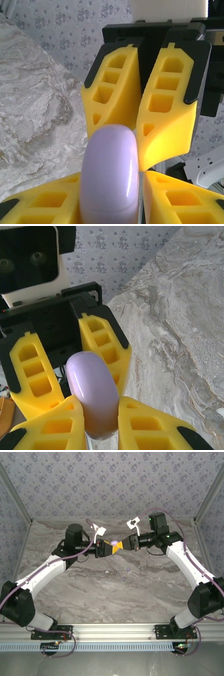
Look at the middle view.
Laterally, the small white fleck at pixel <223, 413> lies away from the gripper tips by 20.4 cm right.
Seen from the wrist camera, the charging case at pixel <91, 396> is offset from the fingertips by 0.4 cm left.
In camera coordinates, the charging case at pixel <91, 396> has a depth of 8.1 cm.
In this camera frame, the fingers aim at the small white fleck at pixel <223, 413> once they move down.
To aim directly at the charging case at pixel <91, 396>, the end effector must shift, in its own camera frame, up.
